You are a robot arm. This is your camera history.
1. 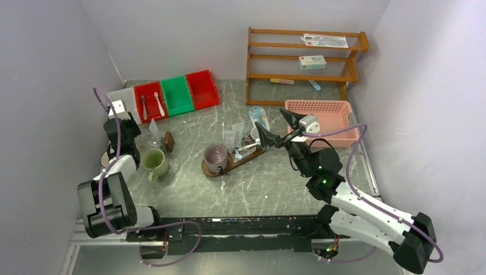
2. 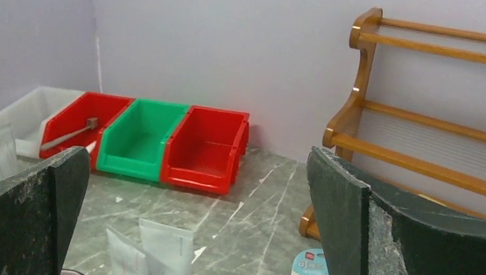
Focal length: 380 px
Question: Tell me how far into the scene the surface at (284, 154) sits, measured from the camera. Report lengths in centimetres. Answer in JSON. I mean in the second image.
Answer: {"result_cm": 76.3}

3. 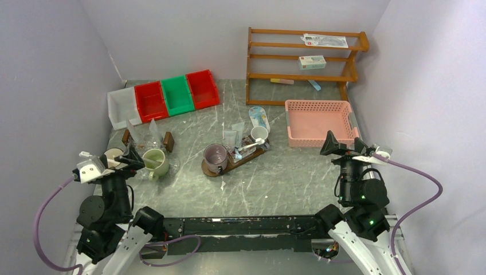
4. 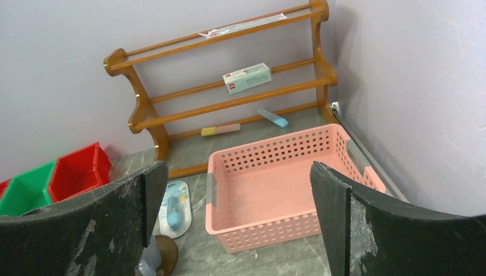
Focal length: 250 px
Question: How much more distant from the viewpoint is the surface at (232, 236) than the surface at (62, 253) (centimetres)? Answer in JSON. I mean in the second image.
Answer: {"result_cm": 45.5}

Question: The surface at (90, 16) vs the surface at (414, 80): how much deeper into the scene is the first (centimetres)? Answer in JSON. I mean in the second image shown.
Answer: {"result_cm": 29.3}

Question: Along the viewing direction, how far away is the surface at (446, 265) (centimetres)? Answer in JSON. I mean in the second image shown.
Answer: {"result_cm": 6.6}

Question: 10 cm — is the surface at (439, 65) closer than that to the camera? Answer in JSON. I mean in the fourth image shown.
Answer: {"result": false}

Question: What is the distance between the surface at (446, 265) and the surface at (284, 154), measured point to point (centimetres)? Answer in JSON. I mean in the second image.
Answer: {"result_cm": 69.9}

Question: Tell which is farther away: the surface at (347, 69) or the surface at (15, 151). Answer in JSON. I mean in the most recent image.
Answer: {"result": "surface at (15, 151)"}

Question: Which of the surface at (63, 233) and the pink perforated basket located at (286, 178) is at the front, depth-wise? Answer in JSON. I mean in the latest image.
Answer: {"result": "surface at (63, 233)"}

